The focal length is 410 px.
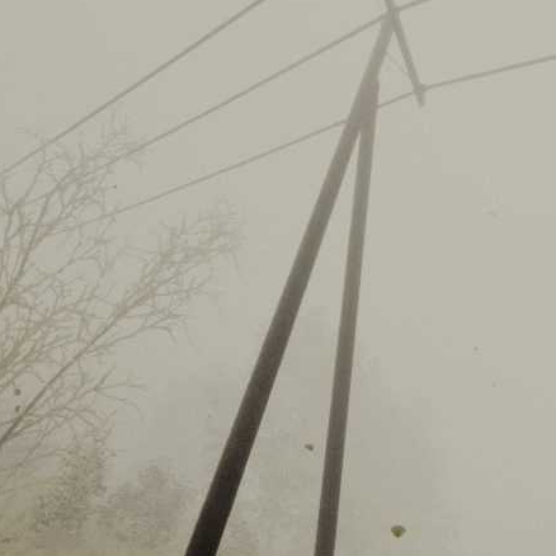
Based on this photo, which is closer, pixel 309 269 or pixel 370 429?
pixel 309 269

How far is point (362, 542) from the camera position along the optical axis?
22988mm

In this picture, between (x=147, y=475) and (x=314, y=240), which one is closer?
(x=314, y=240)

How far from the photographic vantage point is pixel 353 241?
19.6 ft

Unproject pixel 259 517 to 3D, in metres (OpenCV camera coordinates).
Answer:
(-1.10, 14.43, 22.78)

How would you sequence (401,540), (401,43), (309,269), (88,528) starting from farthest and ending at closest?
(401,540) > (88,528) > (401,43) > (309,269)

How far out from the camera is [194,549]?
10.6 feet

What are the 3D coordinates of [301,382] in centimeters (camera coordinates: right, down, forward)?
(168, 777, 2895)

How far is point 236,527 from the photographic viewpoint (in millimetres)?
20029

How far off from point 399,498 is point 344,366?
29.1 m

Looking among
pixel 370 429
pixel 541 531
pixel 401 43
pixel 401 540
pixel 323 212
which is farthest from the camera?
pixel 541 531

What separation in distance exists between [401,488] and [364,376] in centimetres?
1022

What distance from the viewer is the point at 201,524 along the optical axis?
335 cm

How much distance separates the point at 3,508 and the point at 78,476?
10.3 metres

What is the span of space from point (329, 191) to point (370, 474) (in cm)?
3192

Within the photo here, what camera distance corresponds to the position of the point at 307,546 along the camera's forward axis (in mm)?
24180

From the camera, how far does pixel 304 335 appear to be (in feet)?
99.4

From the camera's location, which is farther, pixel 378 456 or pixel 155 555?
pixel 378 456

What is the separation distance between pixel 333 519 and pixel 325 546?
337 millimetres

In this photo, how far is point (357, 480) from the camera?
2989 cm

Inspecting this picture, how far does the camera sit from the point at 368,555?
28018 mm

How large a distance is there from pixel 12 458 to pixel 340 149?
28497 mm
